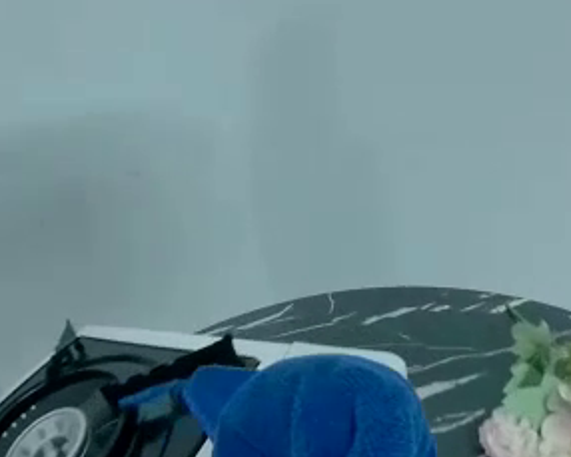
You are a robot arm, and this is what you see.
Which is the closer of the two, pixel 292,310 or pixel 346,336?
pixel 346,336

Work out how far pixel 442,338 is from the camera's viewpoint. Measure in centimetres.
29.7 centimetres

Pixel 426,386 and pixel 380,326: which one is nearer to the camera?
pixel 426,386

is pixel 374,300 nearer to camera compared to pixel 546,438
no

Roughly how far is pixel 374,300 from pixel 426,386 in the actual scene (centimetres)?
18.9 centimetres

